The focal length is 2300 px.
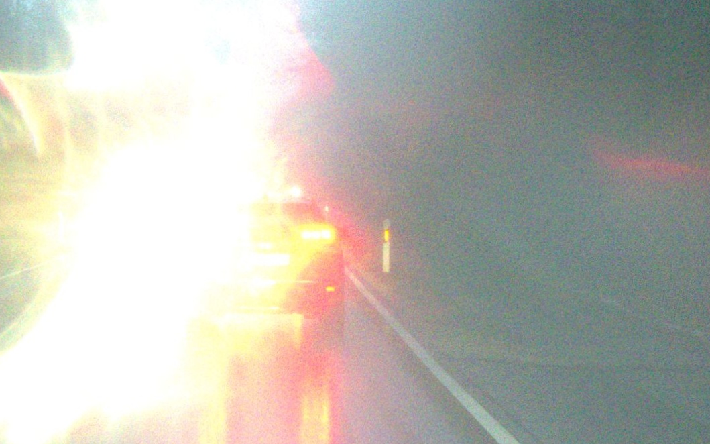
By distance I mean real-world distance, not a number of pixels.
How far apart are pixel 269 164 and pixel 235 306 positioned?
1.51 metres

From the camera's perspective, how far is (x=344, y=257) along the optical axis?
24049 mm

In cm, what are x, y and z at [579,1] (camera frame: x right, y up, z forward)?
(603, 589, 6193)

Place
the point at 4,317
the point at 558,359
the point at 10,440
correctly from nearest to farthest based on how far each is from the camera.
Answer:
the point at 10,440 < the point at 558,359 < the point at 4,317

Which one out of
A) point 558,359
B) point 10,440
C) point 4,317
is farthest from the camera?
point 4,317

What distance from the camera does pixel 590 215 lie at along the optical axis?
204ft

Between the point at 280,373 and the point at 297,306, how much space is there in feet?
2.37

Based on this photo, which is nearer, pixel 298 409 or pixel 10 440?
pixel 10 440

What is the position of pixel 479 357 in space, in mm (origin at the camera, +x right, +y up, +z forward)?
(1292, -1397, 23814)

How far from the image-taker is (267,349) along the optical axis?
78.7ft

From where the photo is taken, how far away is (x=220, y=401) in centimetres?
2392

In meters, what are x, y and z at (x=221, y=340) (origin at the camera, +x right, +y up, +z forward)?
(-1.40, -1.23, 24.03)

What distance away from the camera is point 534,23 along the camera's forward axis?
61.8 m

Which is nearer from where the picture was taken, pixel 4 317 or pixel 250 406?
pixel 250 406

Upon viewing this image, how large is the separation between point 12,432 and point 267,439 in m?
9.11

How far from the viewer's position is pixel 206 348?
24.0m

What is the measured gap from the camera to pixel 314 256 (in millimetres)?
23992

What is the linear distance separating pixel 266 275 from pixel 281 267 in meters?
0.18

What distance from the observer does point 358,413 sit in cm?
2405

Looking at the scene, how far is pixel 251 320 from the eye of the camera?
24.0 m

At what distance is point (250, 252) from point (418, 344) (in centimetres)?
200

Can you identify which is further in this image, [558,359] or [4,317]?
[4,317]

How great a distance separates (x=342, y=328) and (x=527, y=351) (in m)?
1.95
